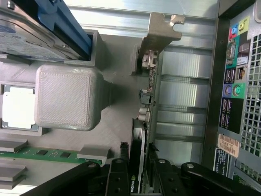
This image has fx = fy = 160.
Question: How far is the gpu located at (148, 102) from where the picture was taken in inches?
Answer: 6 inches.

Question: How far is the spot at (170, 100) from where the picture was taken in inches?
Answer: 9 inches.

Question: How far is the spot at (157, 121) from where the picture was taken in inches?
Answer: 9 inches.

Question: How far is the spot at (89, 80) from where the picture was taken in inches?
Answer: 3 inches.

Question: How far is the spot at (256, 81) from where the picture was taken in inches?
Answer: 6 inches.

